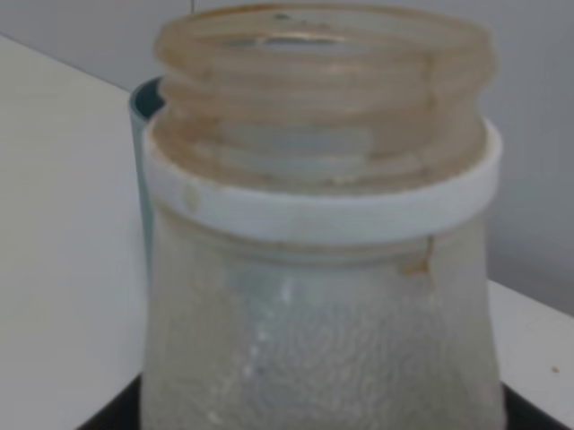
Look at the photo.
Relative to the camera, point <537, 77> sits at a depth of 28 centimeters.
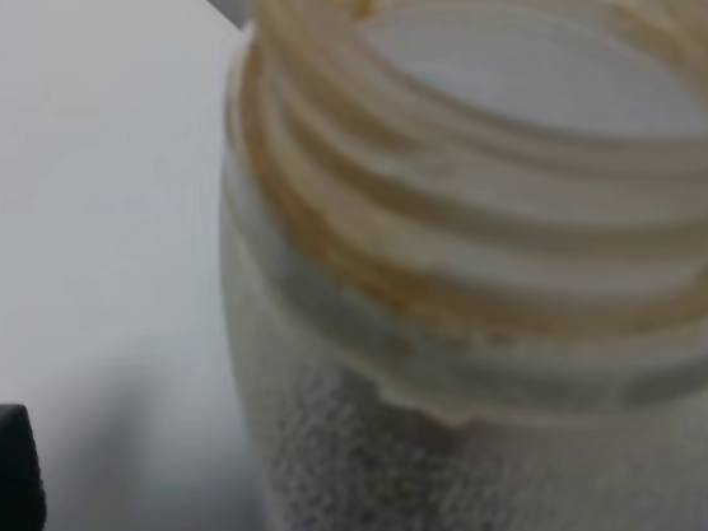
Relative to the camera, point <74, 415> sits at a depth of 15 centimeters.
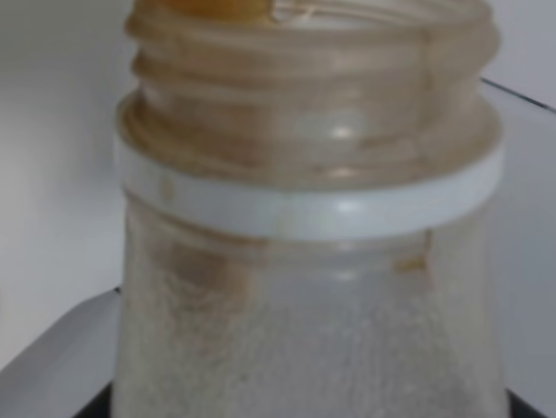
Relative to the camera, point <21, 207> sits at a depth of 22 centimeters.
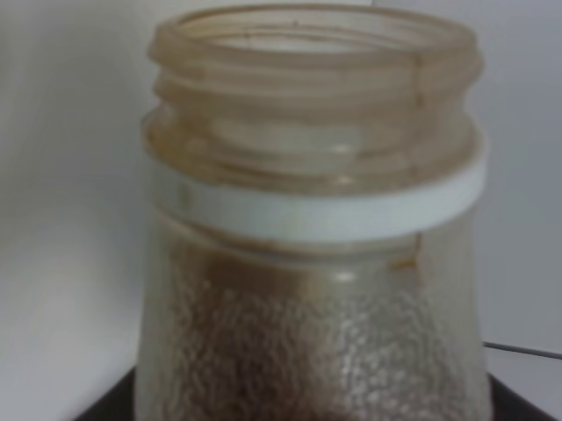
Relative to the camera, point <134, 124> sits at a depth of 24 centimeters.
